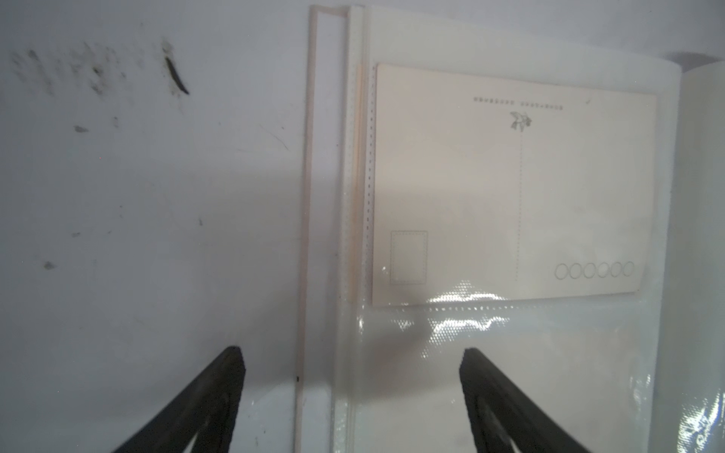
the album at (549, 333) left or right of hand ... right
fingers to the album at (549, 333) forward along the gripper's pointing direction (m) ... 0.025
